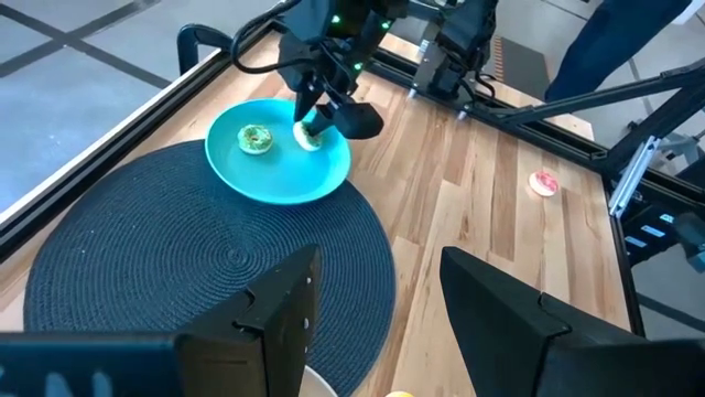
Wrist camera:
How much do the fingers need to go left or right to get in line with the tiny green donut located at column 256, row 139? Left by 15.4 centimetres
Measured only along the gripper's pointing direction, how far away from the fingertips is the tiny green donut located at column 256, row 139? 41.4 centimetres
